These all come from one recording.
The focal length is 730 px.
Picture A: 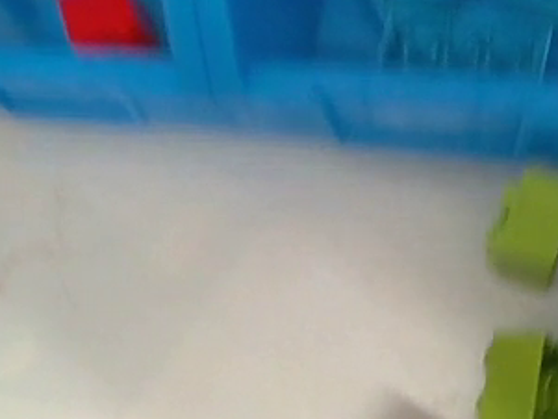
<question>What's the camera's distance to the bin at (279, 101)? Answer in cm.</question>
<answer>About 26.3 cm from the camera.</answer>
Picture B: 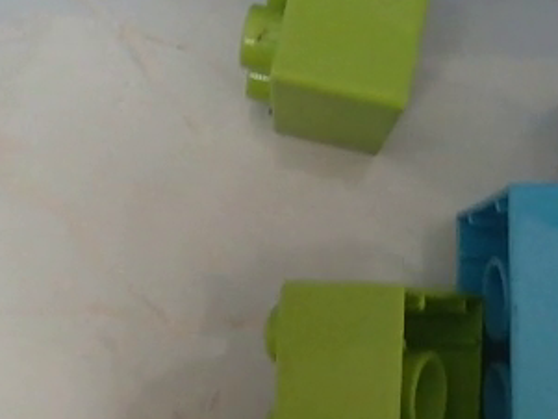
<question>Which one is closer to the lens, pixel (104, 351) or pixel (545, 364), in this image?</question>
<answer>Pixel (545, 364), I think.</answer>
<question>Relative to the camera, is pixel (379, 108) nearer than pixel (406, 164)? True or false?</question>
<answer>True</answer>
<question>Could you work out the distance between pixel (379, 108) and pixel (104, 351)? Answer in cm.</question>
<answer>Looks like 6.3 cm.</answer>
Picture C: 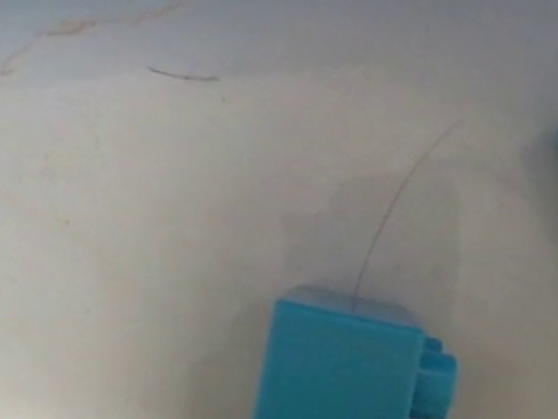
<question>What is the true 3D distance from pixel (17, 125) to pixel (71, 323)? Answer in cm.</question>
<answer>approx 3.5 cm</answer>
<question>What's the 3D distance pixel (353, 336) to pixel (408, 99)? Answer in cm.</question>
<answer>4.7 cm</answer>
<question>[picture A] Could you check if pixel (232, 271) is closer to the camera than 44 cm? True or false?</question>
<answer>True</answer>
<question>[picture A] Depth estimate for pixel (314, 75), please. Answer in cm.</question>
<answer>Around 25.9 cm.</answer>
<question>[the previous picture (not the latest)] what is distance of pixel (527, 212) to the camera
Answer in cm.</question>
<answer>Close to 9.8 cm.</answer>
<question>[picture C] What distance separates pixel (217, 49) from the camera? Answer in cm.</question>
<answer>Approximately 12.2 cm.</answer>
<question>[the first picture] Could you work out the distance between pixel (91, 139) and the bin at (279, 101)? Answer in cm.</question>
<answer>Straight line: 12.1 cm.</answer>
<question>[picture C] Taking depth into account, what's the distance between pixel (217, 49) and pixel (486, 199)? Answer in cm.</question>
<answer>approx 5.0 cm</answer>
